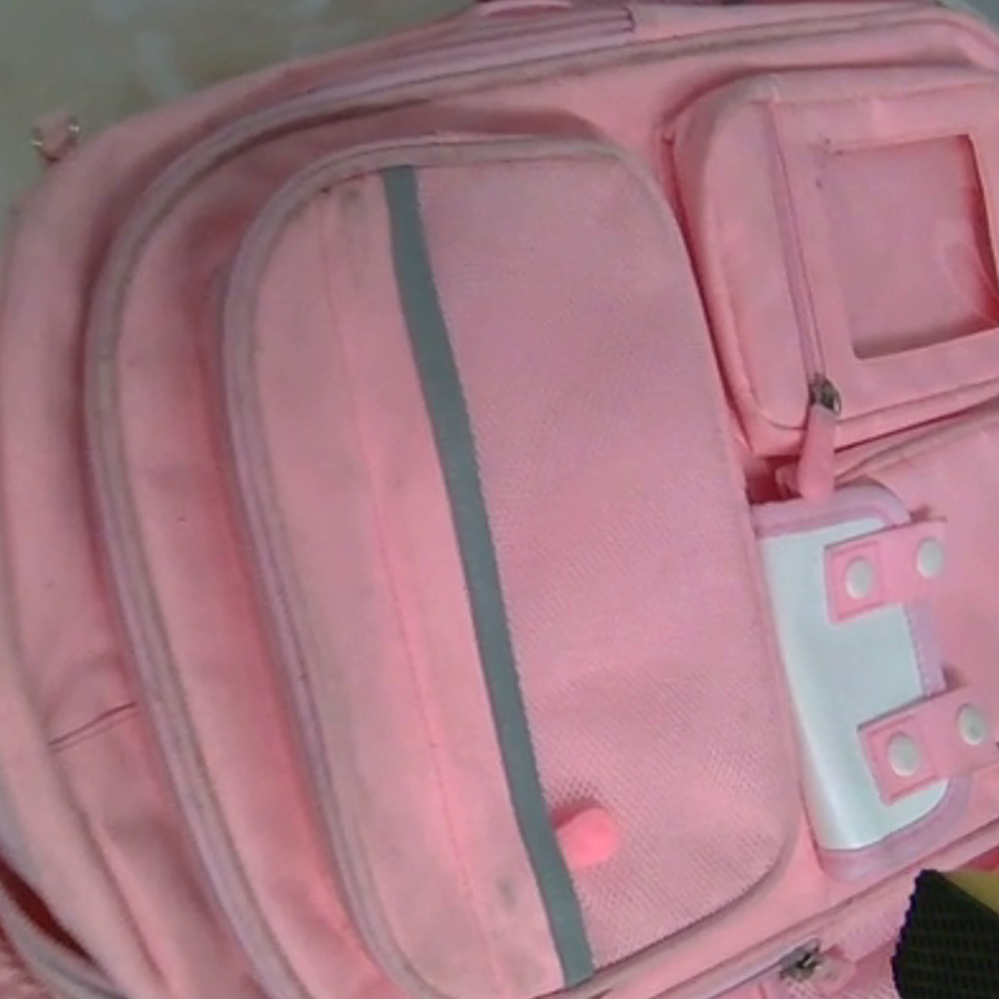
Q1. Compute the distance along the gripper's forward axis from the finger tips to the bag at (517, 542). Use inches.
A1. Looks like 6.4 in.

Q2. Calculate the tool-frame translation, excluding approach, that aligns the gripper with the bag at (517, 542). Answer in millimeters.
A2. Go 27 mm right and 39 mm down.

